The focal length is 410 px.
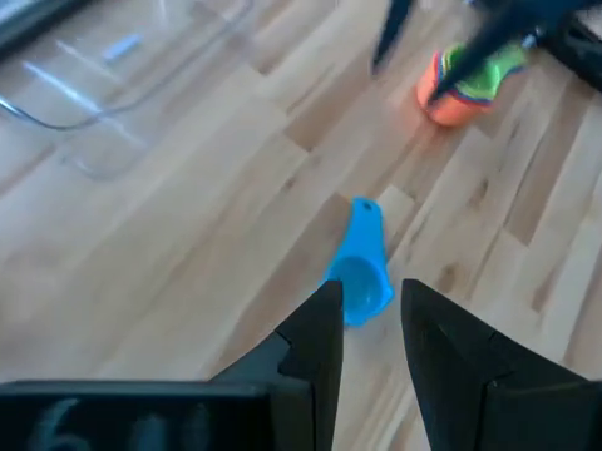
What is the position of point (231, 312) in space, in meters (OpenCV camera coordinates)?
(-0.061, 0.078, 0.371)

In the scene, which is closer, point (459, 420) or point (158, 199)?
point (459, 420)

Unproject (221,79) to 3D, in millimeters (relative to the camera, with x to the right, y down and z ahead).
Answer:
(-84, -156, 444)

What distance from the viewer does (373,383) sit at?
373 millimetres

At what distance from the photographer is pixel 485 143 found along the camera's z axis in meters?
0.49

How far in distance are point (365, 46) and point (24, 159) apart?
38.1 centimetres

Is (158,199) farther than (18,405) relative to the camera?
Yes

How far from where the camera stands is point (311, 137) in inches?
17.47

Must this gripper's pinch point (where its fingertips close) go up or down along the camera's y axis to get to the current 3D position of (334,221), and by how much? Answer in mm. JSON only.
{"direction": "up", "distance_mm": 24}

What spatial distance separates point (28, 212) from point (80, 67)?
154 millimetres

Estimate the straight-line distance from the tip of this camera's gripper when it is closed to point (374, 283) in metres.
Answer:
0.26

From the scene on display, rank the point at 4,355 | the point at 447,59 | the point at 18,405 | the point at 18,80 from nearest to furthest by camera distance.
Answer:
the point at 18,405 → the point at 4,355 → the point at 18,80 → the point at 447,59

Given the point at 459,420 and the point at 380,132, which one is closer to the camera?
the point at 459,420

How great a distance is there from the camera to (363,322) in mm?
382

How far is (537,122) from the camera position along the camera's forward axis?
51.9 centimetres

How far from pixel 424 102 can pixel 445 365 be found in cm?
45.6

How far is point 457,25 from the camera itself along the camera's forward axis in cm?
54.5

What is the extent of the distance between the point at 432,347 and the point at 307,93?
0.42 metres

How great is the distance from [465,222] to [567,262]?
5.54 inches

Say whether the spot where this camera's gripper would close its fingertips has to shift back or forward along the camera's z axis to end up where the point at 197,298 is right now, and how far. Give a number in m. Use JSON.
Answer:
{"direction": "forward", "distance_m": 0.262}

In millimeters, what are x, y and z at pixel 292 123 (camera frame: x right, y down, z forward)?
(-8, -111, 445)

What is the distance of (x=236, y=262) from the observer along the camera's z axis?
1.266 ft

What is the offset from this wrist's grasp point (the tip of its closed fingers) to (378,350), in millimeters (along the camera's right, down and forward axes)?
(54, 100, 276)

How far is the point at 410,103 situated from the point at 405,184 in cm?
11.1

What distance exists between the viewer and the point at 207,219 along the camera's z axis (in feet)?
1.29

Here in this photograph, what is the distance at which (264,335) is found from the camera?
37.0cm

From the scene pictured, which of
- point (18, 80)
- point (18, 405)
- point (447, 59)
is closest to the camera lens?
point (18, 405)
